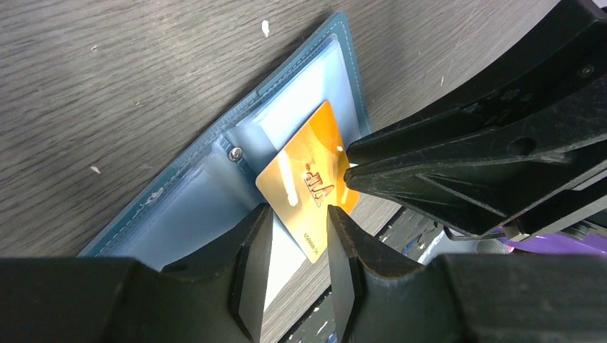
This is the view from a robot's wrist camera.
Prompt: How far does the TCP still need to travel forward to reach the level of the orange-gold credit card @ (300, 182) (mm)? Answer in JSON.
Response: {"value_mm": 11}

